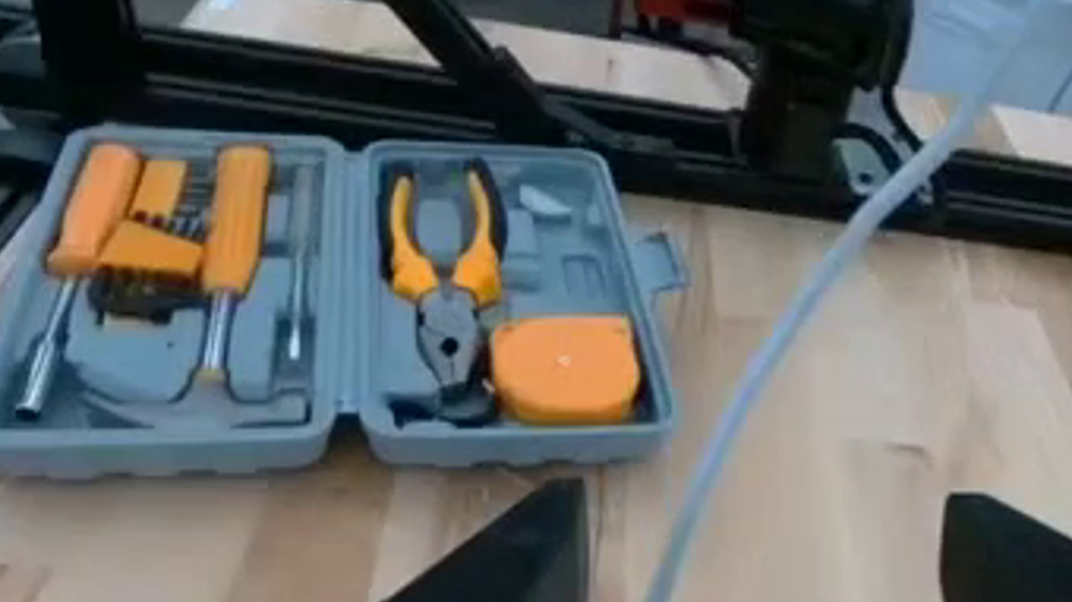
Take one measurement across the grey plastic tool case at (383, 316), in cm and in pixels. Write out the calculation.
Physical span ≈ 24.6 cm
Edges: (3, 298), (655, 329)
Span in the image = √((655 - 3)² + (329 - 298)²) = 653 px
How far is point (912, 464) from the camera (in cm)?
43.4
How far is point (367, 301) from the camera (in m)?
0.412
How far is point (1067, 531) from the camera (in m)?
0.423
